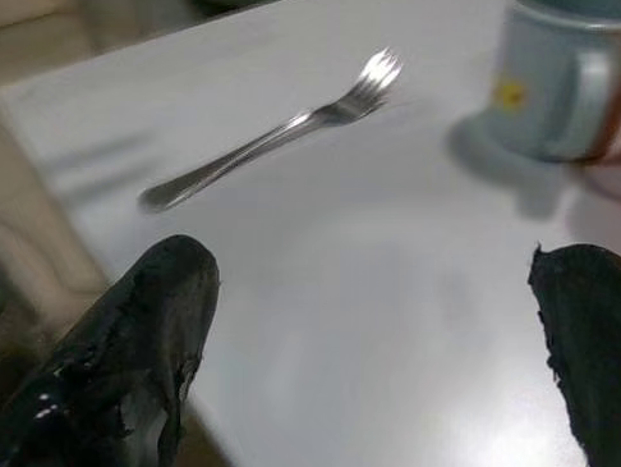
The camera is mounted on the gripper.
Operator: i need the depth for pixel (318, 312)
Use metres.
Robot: approximately 0.216 metres
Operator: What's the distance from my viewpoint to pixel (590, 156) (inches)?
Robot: approximately 10.3 inches
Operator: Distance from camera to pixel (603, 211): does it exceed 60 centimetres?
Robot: no
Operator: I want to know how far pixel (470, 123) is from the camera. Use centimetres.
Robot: approximately 29.9 centimetres
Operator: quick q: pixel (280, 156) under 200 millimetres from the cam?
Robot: no
